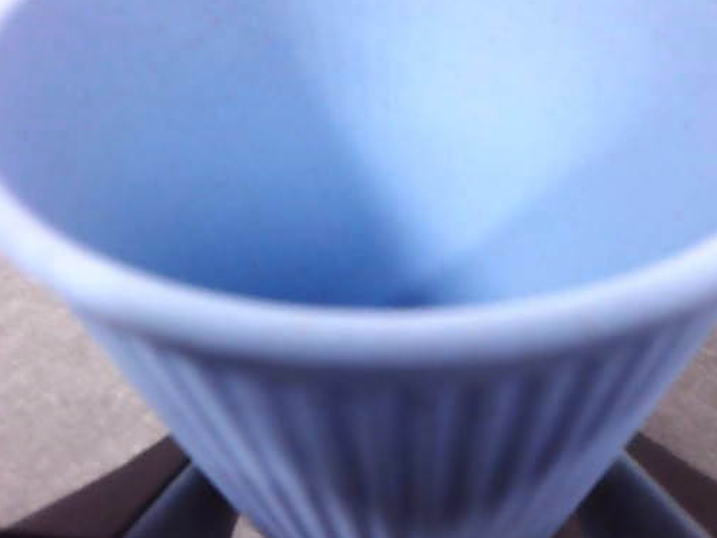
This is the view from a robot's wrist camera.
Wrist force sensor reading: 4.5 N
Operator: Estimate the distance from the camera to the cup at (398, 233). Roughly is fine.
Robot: about 0.11 m
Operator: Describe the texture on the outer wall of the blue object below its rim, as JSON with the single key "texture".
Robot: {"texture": "vertical ridges"}
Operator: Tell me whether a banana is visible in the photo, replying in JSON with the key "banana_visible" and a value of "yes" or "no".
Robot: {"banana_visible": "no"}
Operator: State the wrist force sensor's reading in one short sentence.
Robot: The wrist force sensor reads 4.5 N.
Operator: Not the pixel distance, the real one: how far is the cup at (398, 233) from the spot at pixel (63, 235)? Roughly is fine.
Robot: about 0.06 m
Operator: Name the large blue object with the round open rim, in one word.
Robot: Cup
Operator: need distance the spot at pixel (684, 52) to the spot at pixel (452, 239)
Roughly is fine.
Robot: about 0.05 m
